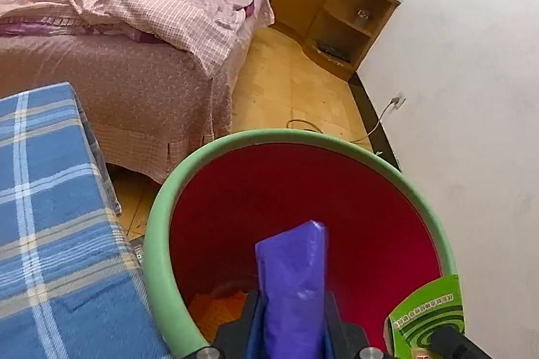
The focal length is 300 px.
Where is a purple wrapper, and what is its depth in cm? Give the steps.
Location: (292, 304)
Edge pixels: (263, 328), (324, 330)
Apparent size = √((324 − 263)² + (330 − 328)²) = 61 px
Physical size ≈ 2.0 cm
Distance = focal length × physical size ÷ apparent size = 300 × 2.0 ÷ 61 = 9.8 cm
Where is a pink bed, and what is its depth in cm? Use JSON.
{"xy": [82, 24], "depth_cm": 44.0}
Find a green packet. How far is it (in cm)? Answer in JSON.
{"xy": [428, 314], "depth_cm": 17.0}
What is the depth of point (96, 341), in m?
0.122
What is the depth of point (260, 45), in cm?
199.3
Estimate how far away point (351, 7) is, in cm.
195.8
